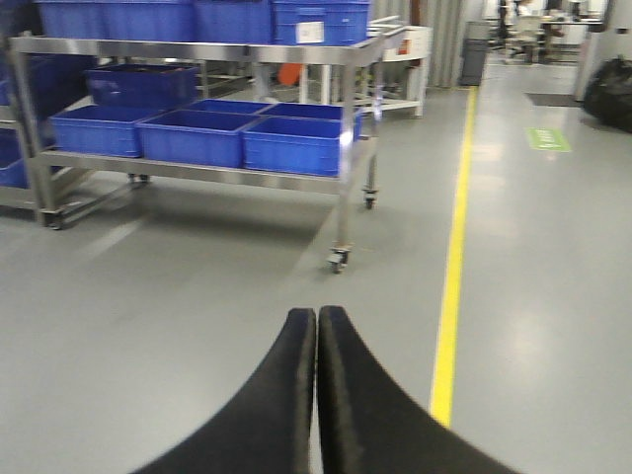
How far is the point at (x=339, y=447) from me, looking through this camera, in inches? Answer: 2.8in.
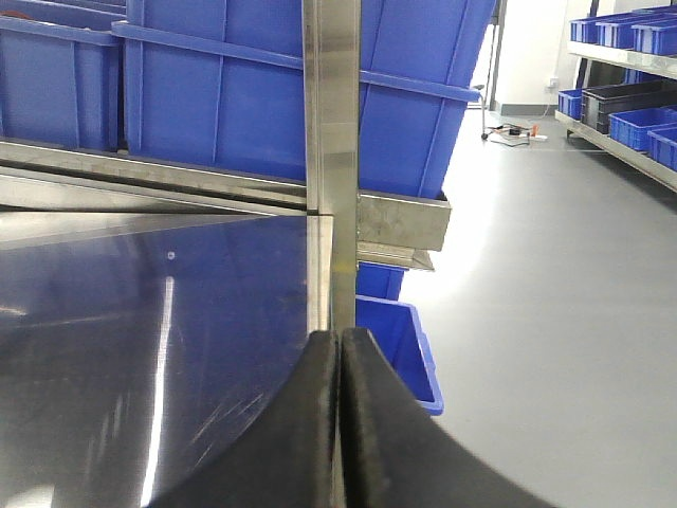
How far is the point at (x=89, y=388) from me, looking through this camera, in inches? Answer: 13.7in.
